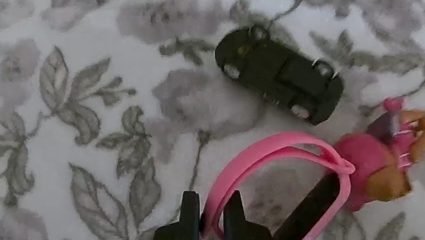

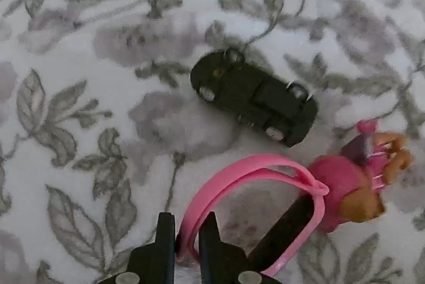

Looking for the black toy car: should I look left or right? Right
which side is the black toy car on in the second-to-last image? Right
